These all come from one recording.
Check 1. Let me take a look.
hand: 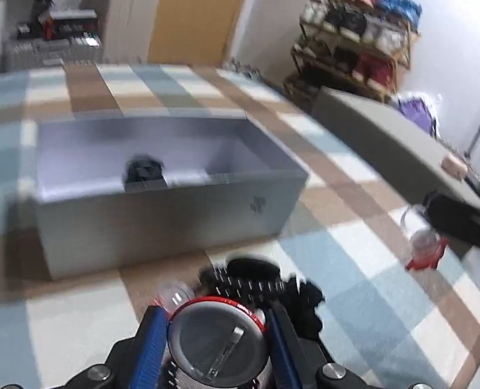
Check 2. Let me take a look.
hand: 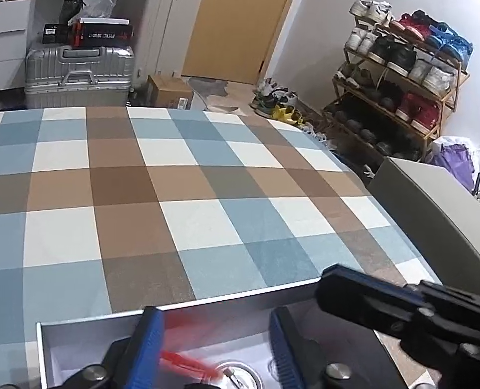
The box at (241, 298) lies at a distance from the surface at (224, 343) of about 59 millimeters.
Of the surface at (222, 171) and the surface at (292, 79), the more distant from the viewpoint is the surface at (292, 79).
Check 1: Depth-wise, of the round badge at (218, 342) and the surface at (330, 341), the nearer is the round badge at (218, 342).
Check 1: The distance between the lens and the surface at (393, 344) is 194 millimeters.
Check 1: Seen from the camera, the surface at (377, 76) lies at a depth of 1349 millimeters.
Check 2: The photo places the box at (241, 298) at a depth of 156 millimeters.
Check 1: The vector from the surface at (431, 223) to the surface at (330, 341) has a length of 108 millimeters.
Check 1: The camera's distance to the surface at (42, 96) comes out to 353 millimeters.
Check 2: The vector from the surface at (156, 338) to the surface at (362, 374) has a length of 144 millimeters.
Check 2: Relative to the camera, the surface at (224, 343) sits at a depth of 191 millimeters.
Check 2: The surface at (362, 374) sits 162 millimeters from the camera.
